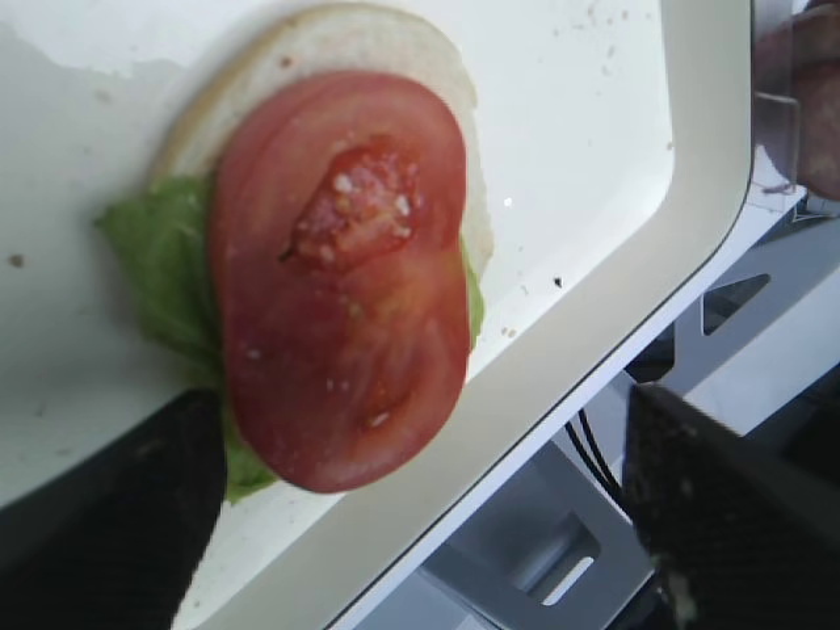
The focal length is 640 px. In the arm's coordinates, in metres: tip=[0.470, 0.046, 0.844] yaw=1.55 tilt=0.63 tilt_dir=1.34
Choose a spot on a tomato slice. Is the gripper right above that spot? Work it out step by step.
Tomato slice: at (336, 263)
Spot straight below the gripper: (367, 378)
Gap right in the picture ≈ -0.002 m
Gap up in the picture ≈ 0.025 m
Picture right, in the arm's axes = (cos(yaw), sin(yaw)) = (cos(1.55), sin(1.55)) = (0.021, 1.000)
Picture up, in the arm's axes = (-sin(yaw), cos(yaw)) = (-1.000, 0.021)
Move = gap right * picture right + gap up * picture up = -0.002 * (0.021, 1.000) + 0.025 * (-1.000, 0.021) = (-0.025, -0.001) m
New position = tip + move = (0.470, 0.046) + (-0.025, -0.001) = (0.445, 0.045) m
Distance to move = sqrt((-0.025)^2 + (-0.001)^2) = 0.025 m
Lined up (within 0.02 m)? 0.025 >= 0.02, so no
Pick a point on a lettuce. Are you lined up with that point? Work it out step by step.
Lettuce: at (152, 230)
Spot straight below the gripper: (367, 378)
Gap right in the picture ≈ -0.032 m
Gap up in the picture ≈ 0.036 m
Picture right, in the arm's axes = (cos(yaw), sin(yaw)) = (cos(1.55), sin(1.55)) = (0.021, 1.000)
Picture up, in the arm's axes = (-sin(yaw), cos(yaw)) = (-1.000, 0.021)
Move = gap right * picture right + gap up * picture up = -0.032 * (0.021, 1.000) + 0.036 * (-1.000, 0.021) = (-0.037, -0.031) m
New position = tip + move = (0.470, 0.046) + (-0.037, -0.031) = (0.433, 0.015) m
Distance to move = sqrt((-0.037)^2 + (-0.031)^2) = 0.048 m
Lined up (within 0.02 m)? 0.048 >= 0.02, so no
